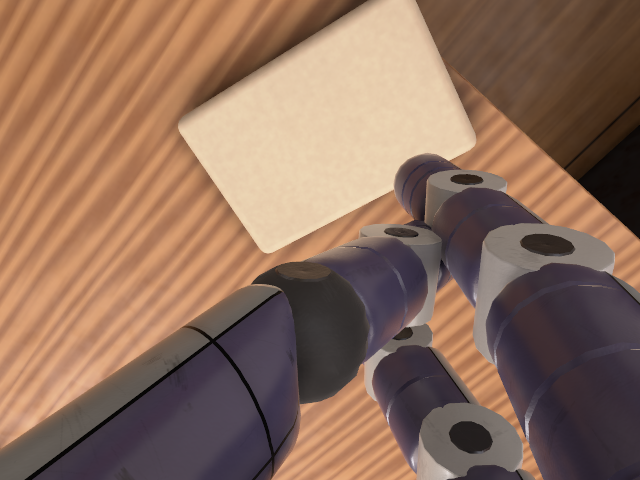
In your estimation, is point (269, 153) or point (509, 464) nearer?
point (509, 464)

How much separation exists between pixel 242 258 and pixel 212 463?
0.343m

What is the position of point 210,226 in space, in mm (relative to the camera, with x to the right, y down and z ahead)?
(-88, -11, 397)

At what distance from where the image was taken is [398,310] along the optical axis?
12.1cm

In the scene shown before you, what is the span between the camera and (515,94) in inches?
41.60

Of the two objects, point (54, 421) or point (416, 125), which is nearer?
point (54, 421)

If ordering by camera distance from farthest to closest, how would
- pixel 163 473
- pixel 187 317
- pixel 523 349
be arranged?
pixel 187 317 > pixel 523 349 > pixel 163 473

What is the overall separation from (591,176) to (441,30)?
468 mm

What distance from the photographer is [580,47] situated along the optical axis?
1014mm

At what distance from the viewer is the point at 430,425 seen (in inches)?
5.61

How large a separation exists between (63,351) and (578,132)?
108.2 centimetres

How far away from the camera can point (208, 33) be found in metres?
0.337

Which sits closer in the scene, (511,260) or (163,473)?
(163,473)

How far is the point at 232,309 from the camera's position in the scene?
3.56 inches

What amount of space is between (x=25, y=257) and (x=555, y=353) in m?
0.438

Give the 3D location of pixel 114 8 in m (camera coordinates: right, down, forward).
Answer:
(-0.139, -0.156, 0.332)

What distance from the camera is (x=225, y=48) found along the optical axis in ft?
1.116

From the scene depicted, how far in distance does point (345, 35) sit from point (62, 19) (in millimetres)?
195

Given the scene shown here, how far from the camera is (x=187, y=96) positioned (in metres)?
0.354

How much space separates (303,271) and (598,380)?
0.190 ft

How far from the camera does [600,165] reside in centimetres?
109.6

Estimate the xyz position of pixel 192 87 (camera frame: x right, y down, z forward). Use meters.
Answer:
(-0.091, -0.109, 0.352)

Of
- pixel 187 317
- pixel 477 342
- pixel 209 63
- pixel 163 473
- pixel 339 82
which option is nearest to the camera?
pixel 163 473
